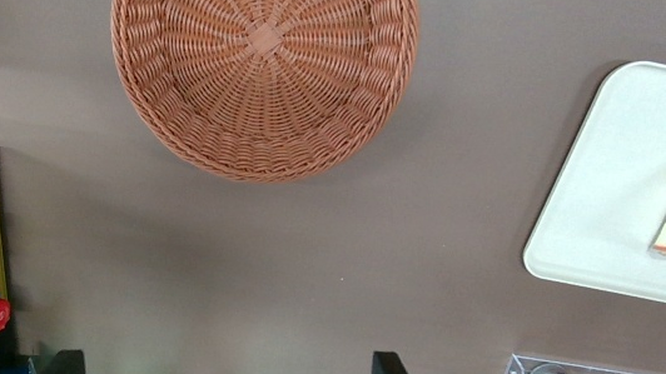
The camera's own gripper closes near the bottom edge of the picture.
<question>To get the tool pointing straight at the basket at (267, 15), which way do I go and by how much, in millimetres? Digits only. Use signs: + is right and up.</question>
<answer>(13, 186)</answer>
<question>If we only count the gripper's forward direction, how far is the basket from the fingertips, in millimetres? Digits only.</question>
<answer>367</answer>
